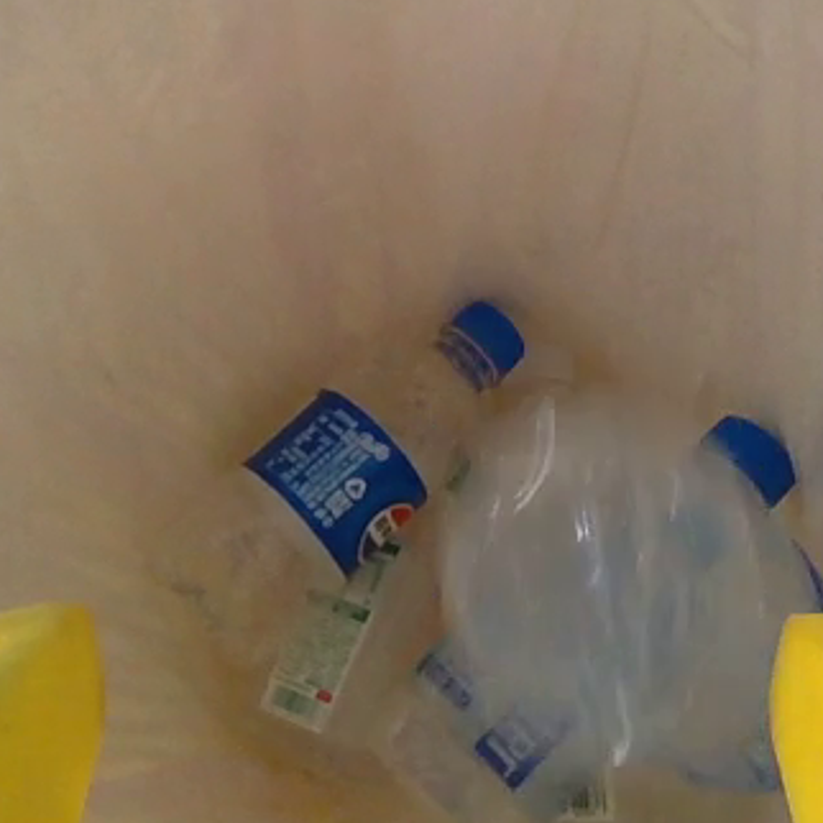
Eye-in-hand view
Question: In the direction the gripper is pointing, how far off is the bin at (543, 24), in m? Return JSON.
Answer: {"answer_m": 0.19}

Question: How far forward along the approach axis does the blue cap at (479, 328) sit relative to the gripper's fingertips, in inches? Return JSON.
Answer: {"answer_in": 11}

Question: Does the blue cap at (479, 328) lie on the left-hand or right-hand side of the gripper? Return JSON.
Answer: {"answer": "right"}

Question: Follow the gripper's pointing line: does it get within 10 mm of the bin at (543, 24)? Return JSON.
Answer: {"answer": false}

